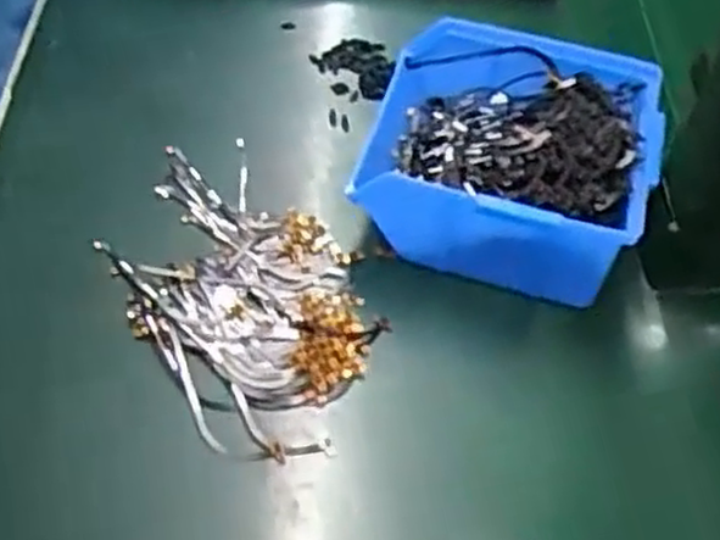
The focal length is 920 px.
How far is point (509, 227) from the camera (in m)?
0.434
